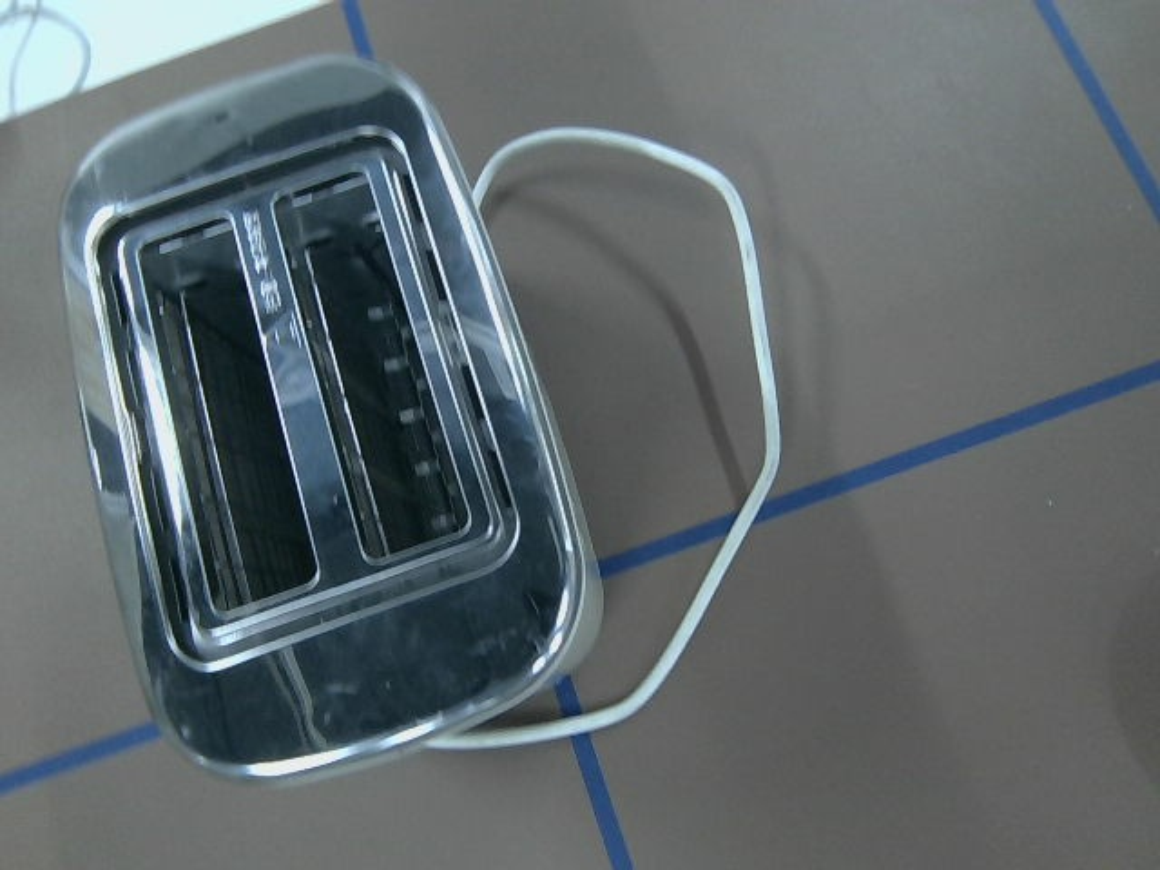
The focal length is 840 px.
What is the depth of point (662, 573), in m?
0.455
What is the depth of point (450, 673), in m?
0.269
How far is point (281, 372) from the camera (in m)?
0.300
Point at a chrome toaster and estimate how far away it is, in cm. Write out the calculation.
Position in the image: (310, 417)
Endpoints: (220, 85), (404, 749)
Size in pixels = sqrt((404 - 220)^2 + (749 - 85)^2) = 689 px
Real size ≈ 25.8 cm
Depth = focal length * real size / size in pixels = 840 * 25.8 / 689 = 31.5 cm
